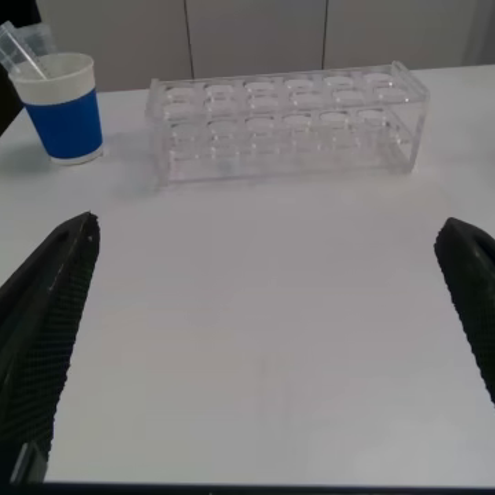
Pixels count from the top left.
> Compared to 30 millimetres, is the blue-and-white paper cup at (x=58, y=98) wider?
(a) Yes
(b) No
a
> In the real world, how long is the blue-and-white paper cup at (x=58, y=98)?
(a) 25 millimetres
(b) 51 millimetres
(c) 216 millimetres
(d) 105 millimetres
d
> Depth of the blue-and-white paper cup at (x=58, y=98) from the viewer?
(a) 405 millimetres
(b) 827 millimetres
a
